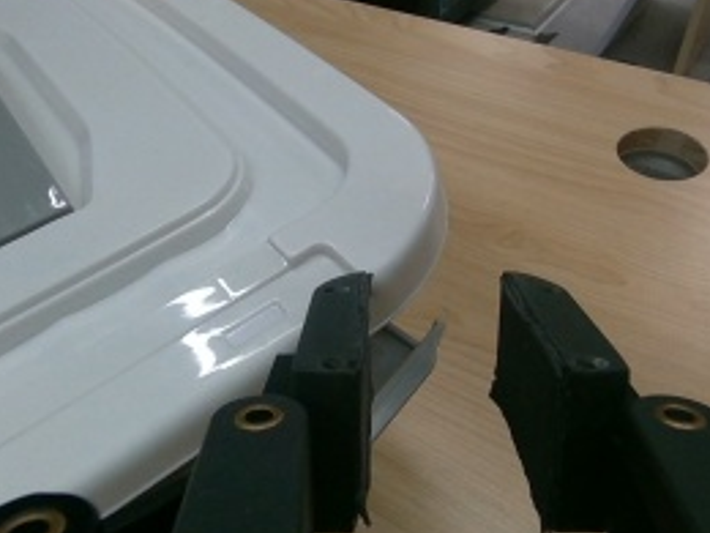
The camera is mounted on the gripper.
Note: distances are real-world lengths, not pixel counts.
(1) Quick check: how far is the spot at [544, 397] from the spot at [25, 135]?
Solution: 168 millimetres
(2) Kindly provide the distance between the spot at [441, 312] and the spot at [187, 389].
Solution: 198 millimetres
(3) How far do you reckon the spot at [678, 124] is from the spot at [405, 427]?
Solution: 256 millimetres
(4) How much distance separates the camera from the spot at [430, 452]?
Solution: 229 millimetres
(5) Seen from the camera, which is farther off, the spot at [25, 135] or the spot at [441, 312]?
Solution: The spot at [441, 312]
